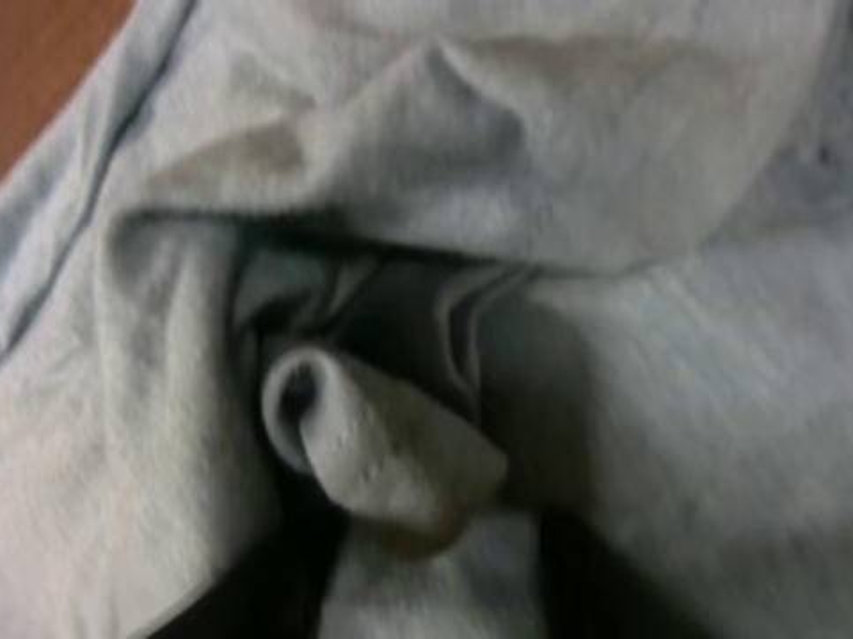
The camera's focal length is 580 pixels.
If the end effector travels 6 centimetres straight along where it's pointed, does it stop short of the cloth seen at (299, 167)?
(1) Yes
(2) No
2
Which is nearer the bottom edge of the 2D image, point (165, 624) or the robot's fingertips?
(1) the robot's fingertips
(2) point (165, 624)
2
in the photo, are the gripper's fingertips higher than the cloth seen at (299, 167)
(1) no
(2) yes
1
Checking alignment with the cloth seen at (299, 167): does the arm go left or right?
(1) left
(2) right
1
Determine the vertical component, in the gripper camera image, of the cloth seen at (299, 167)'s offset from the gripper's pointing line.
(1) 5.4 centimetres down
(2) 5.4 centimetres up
2
